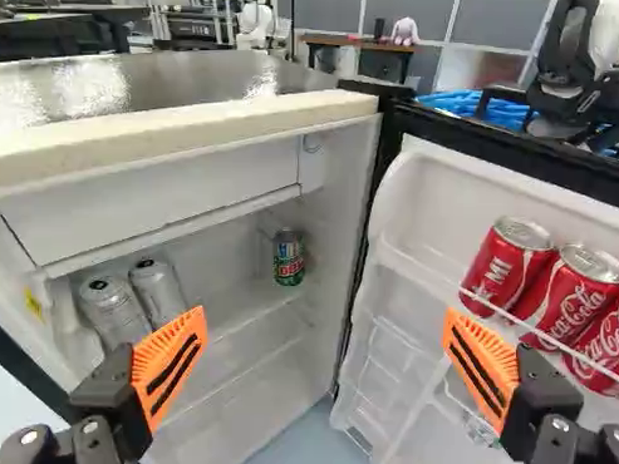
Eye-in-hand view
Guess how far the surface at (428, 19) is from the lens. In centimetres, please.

298.5 centimeters.

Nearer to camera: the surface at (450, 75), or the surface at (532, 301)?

The surface at (532, 301).

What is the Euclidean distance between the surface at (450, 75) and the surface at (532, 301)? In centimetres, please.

365.3 centimeters.

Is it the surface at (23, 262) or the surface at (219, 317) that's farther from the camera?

The surface at (219, 317).

